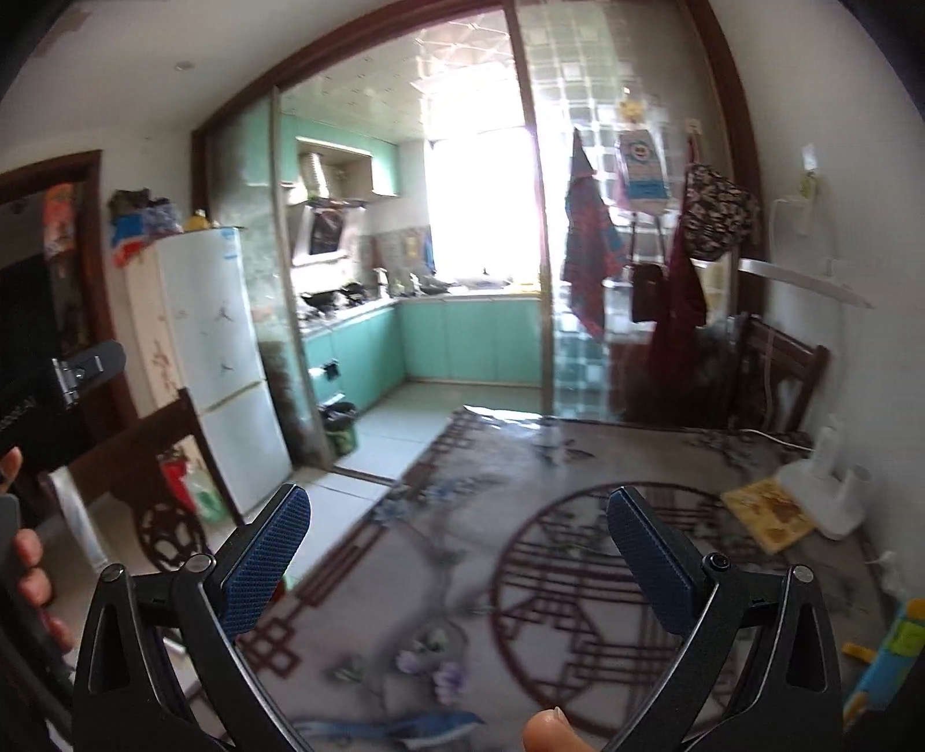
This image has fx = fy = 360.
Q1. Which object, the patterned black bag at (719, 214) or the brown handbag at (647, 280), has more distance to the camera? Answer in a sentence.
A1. The farther one is the brown handbag.

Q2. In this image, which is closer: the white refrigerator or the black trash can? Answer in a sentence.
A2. Pretty sure it's the white refrigerator.

